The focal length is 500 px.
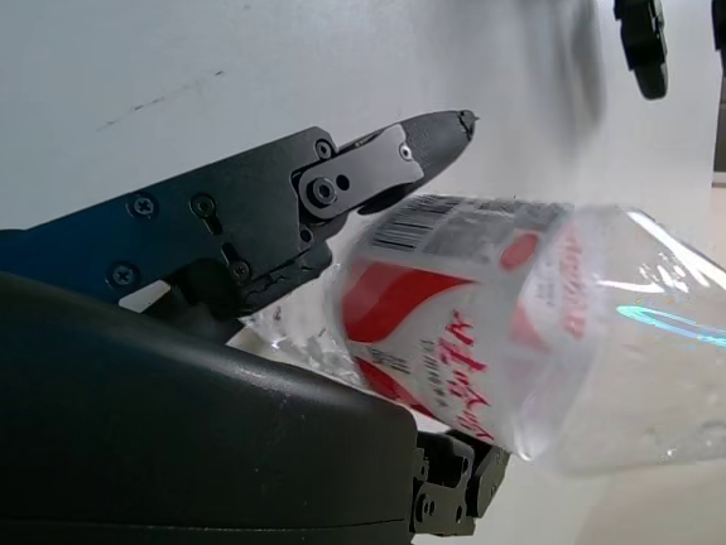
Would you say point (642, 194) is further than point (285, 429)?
Yes

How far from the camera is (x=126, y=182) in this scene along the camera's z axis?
0.504ft

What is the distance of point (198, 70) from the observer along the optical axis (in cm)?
16.4

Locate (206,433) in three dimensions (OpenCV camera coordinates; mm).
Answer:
(-19, 20, 60)

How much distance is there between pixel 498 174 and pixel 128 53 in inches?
8.33

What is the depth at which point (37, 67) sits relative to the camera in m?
0.134

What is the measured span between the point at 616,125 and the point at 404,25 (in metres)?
0.272

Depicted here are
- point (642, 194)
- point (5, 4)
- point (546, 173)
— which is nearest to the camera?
point (5, 4)

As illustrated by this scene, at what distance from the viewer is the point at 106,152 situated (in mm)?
149

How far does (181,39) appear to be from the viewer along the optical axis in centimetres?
15.9

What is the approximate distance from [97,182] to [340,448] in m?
0.117

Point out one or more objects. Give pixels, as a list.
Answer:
- bottle [499, 347]

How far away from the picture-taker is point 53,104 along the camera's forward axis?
0.453ft

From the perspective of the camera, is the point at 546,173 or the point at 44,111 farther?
the point at 546,173

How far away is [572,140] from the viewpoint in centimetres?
35.8

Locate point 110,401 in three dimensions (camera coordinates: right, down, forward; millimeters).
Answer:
(-27, 14, 54)

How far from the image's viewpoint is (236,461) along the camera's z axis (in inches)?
2.47

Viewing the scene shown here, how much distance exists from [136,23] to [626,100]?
1.321ft
